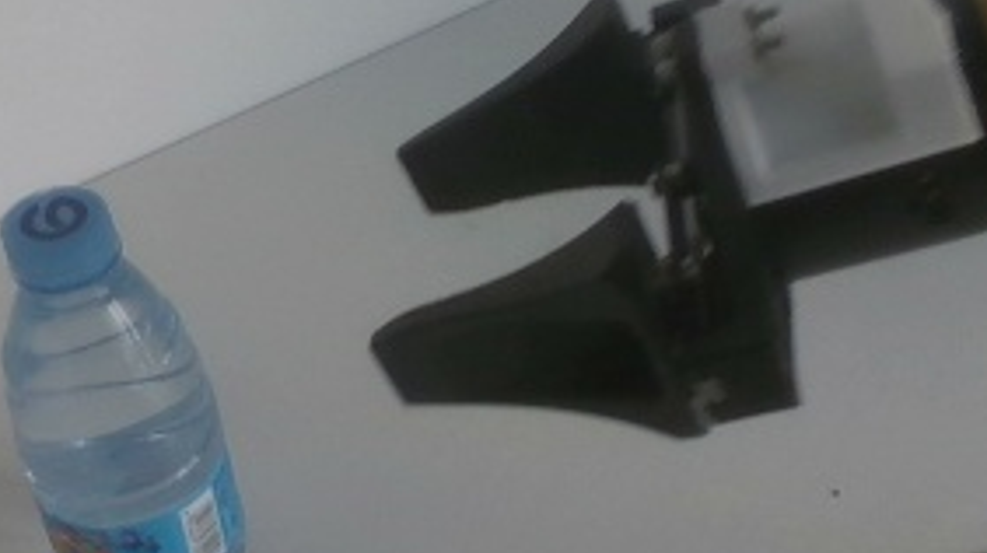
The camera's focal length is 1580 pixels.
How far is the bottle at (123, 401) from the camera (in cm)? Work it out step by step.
Physical size ~ 6.2 cm
Edge pixels: (14, 438), (203, 375)
Apparent size = sqrt((203 - 14)**2 + (438 - 375)**2) = 199 px
Distance from the camera = focal length * physical size / apparent size = 1580 * 6.2 / 199 = 49.2 cm
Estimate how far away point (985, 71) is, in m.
0.324
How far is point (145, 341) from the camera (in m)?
0.487
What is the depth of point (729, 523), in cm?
58.4
